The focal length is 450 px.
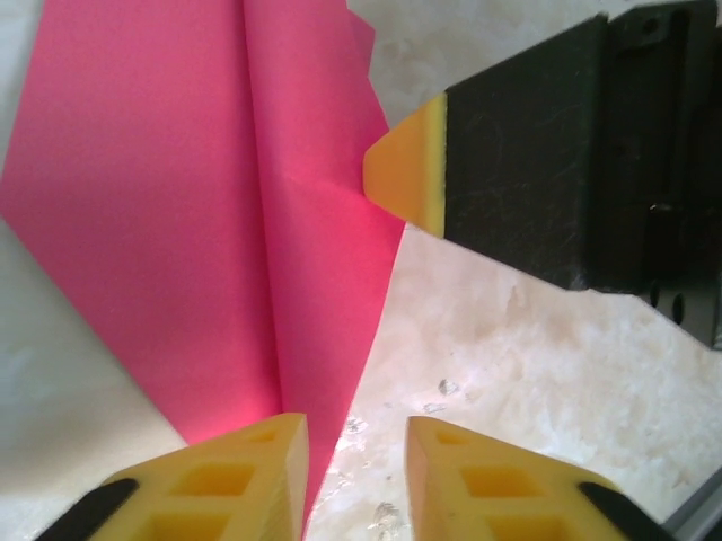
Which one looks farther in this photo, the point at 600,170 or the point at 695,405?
the point at 695,405

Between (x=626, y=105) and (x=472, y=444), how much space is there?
0.071 meters

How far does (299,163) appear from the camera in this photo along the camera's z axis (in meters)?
0.134

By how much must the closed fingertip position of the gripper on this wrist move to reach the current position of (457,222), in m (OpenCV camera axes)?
(0.023, -0.046, 0.009)

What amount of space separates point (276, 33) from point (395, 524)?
181 millimetres

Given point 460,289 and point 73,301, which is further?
point 460,289

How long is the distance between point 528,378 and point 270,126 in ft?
0.560

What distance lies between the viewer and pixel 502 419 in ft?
0.685

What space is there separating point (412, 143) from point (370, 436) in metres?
0.111

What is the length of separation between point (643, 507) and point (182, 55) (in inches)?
14.15

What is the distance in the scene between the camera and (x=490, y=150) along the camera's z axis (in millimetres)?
96

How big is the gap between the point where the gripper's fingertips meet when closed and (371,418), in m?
0.077

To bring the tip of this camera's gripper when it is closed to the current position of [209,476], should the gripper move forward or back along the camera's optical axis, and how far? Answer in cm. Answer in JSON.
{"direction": "back", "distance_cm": 2.3}

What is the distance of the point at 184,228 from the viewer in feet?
0.429

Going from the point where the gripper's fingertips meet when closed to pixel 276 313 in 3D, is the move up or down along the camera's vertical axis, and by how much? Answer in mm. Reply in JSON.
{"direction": "up", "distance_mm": 22}

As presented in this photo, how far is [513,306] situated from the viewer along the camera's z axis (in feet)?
0.700

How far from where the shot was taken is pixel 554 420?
0.761 feet

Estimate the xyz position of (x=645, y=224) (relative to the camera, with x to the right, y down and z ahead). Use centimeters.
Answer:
(5.5, -0.9, 8.3)

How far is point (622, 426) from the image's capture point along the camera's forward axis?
27.1cm

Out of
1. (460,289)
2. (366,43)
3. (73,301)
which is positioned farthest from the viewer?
(460,289)

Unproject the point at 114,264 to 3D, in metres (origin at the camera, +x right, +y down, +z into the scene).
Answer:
(-0.066, -0.003, 0.121)

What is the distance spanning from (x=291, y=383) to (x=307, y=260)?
4.0 cm

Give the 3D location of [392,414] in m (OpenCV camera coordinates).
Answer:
(0.015, 0.054, 0.173)

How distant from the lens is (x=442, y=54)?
18.8 centimetres

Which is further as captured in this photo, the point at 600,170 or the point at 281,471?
the point at 600,170

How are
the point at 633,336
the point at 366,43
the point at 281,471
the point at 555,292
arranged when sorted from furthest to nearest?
the point at 633,336, the point at 555,292, the point at 366,43, the point at 281,471

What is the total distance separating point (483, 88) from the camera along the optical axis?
9.5 cm
